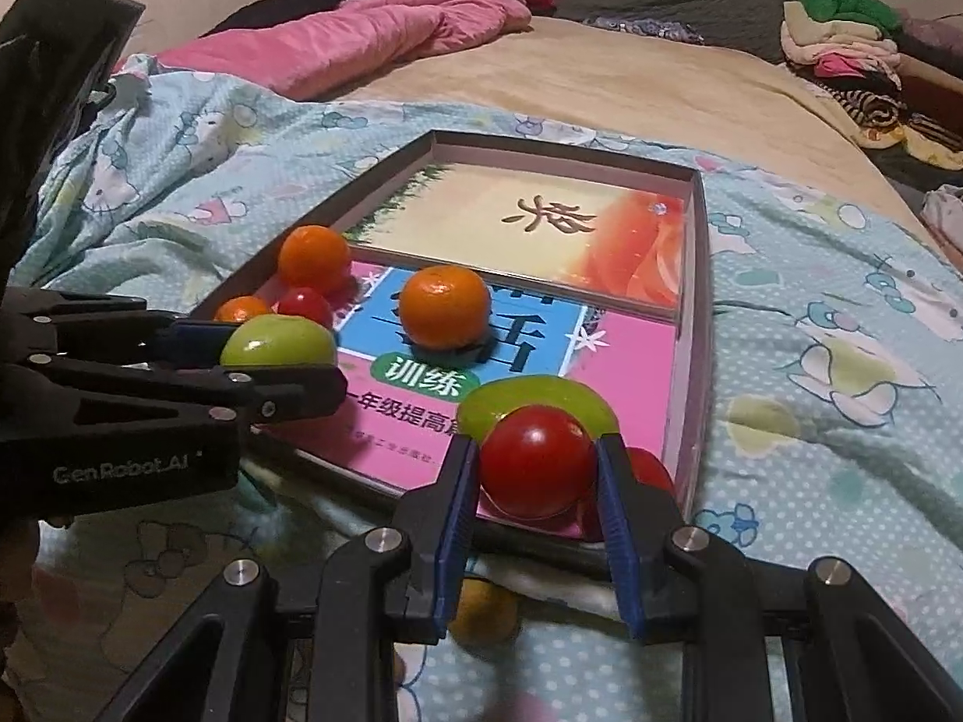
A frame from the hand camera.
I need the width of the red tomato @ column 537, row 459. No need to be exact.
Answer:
About 1 in.
